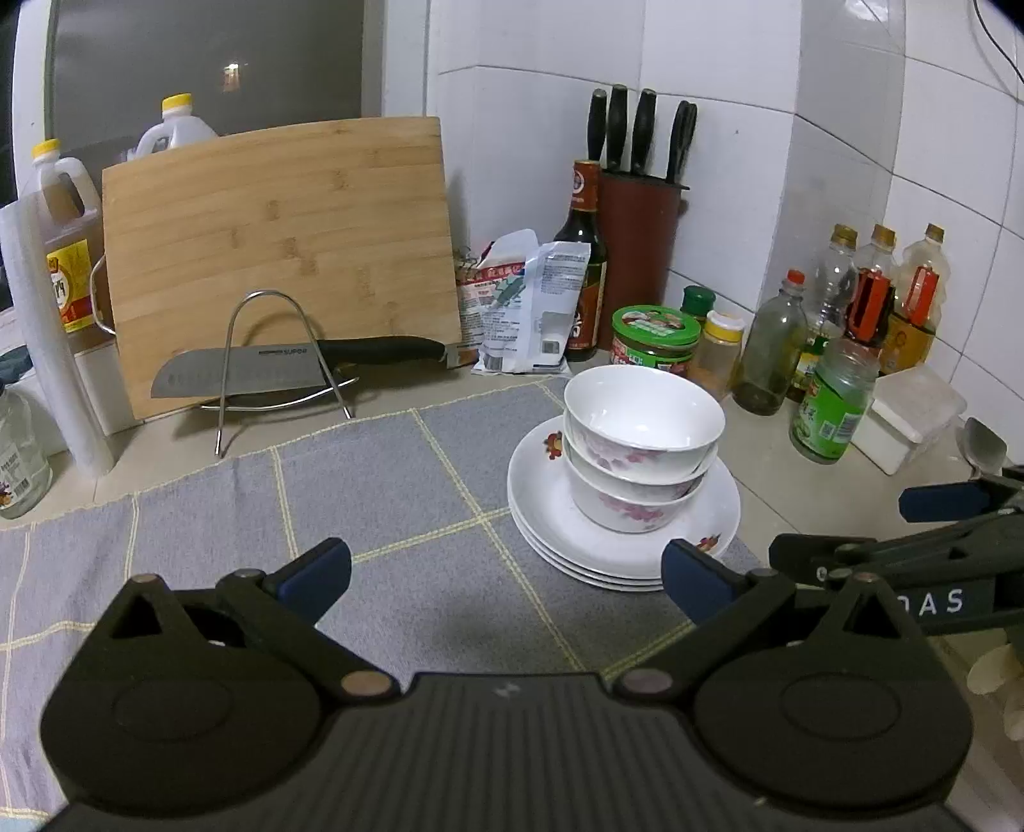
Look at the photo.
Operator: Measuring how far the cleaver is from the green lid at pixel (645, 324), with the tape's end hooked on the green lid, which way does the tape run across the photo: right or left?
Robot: left
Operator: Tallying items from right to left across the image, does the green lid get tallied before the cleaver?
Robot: yes
